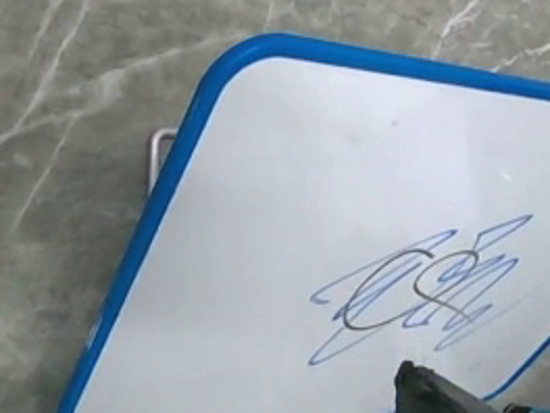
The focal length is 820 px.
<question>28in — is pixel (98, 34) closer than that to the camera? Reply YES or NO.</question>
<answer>YES.</answer>
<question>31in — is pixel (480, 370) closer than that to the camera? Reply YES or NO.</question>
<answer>YES.</answer>
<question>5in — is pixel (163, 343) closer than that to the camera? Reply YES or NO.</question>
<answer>NO.</answer>
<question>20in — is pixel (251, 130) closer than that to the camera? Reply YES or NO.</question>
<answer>YES.</answer>
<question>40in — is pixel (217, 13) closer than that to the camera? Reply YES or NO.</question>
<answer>YES.</answer>
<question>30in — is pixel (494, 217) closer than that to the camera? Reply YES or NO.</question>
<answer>YES.</answer>
